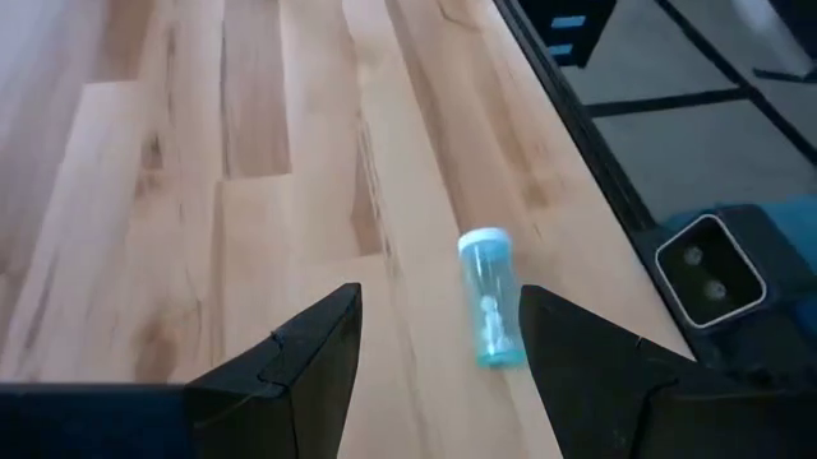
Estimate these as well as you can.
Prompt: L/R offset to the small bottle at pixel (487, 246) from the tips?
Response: 2.6 cm to the right, approximately.

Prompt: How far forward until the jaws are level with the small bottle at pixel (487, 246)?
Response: Approximately 8.9 cm.

